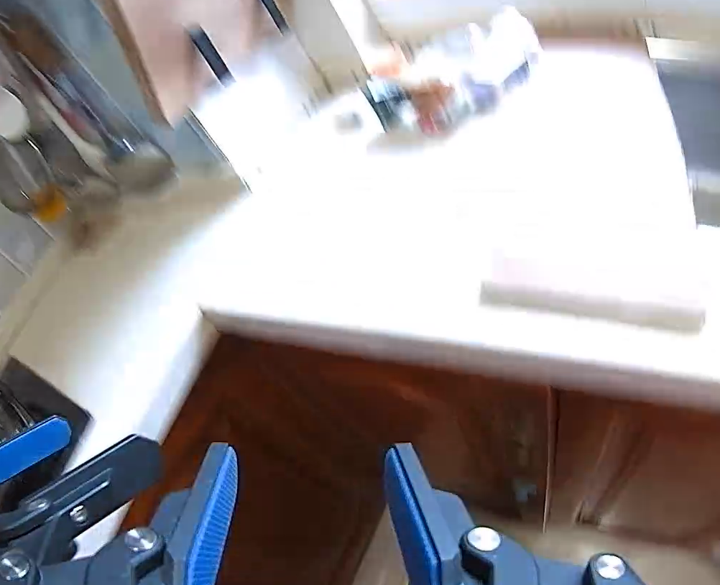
**Question:** Which object, the spot at [593, 116] or the spot at [77, 581], has more distance to the camera? Format: JSON
**Answer:** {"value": "spot at [593, 116]"}

**Question:** How much deeper does the spot at [409, 101] sit in the image than the spot at [404, 289]? Use cm. Format: JSON
**Answer:** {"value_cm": 13.9}

**Question:** For the spot at [292, 513] and the spot at [596, 414], how much farther from the camera is the first? Use cm. Format: JSON
**Answer:** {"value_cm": 30.1}

**Question:** Estimate the camera's range to the spot at [506, 558]. Use cm. Format: JSON
**Answer:** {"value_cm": 6.8}

